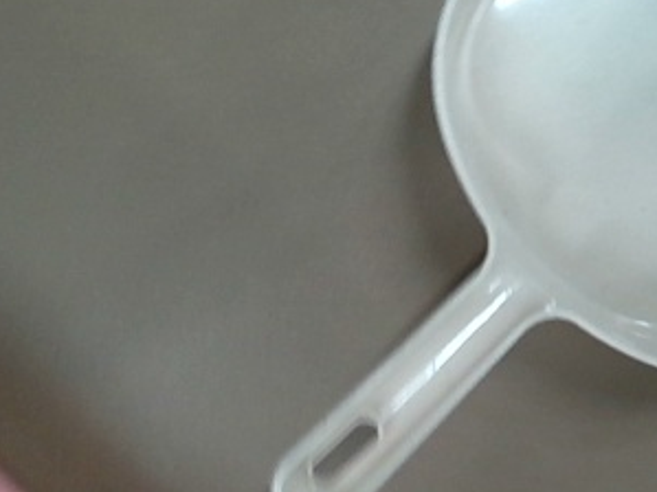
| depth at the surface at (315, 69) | 39.3 cm |
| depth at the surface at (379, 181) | 39.1 cm |
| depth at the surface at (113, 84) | 40.0 cm |
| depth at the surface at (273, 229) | 39.5 cm |
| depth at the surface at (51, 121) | 40.3 cm |
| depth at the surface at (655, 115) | 37.6 cm |
